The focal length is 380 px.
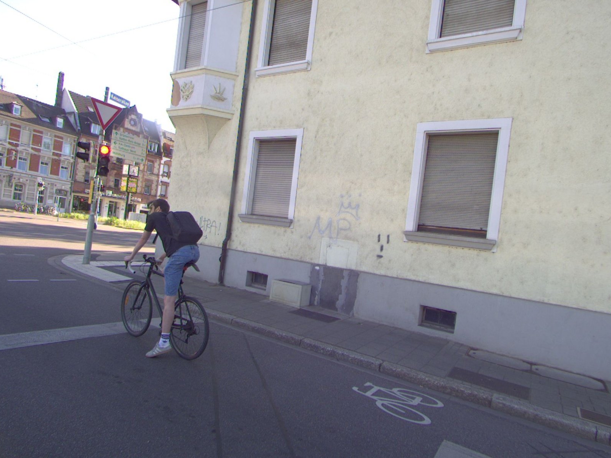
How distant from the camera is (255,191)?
9006 millimetres

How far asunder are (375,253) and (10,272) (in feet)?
24.9

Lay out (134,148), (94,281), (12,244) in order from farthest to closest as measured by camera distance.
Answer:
(12,244), (134,148), (94,281)

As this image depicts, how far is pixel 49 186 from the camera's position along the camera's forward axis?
5310 centimetres

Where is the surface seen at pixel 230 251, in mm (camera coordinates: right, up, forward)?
(-1766, -526, 8986)

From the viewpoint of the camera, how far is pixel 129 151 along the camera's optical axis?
10929 mm

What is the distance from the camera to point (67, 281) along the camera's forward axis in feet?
25.9

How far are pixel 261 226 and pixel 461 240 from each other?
436 centimetres

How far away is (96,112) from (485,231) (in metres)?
9.85

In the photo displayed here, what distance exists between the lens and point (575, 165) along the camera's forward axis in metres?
5.52

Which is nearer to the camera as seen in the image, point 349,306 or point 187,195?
point 349,306

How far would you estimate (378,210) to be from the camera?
23.4 feet

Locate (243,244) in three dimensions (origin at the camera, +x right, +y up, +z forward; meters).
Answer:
(-1.45, -0.36, 8.90)

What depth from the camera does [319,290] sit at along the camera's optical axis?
24.9ft

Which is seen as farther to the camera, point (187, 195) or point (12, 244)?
point (12, 244)

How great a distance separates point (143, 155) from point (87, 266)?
11.2ft

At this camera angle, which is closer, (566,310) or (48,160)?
(566,310)

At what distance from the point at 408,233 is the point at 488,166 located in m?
1.69

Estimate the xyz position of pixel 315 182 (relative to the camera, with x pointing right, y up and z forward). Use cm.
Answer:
(21, 94, 792)

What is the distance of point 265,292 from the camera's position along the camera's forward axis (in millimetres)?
8349

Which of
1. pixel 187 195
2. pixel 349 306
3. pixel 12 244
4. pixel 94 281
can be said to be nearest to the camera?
pixel 349 306

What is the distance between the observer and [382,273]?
6993 millimetres

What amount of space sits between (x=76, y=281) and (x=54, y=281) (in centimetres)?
41
